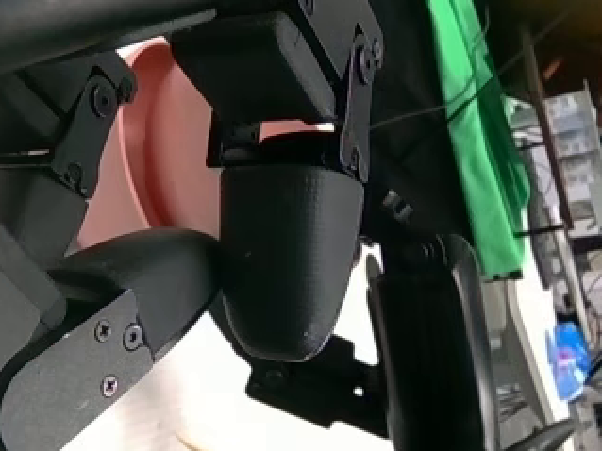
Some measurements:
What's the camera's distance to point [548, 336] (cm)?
Around 154.4 cm

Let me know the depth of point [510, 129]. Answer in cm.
Around 123.4 cm

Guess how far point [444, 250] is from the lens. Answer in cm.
Around 25.3 cm

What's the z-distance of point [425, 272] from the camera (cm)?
Around 25.2 cm

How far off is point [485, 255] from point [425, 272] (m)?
Around 0.957 m

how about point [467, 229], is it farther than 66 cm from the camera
Yep

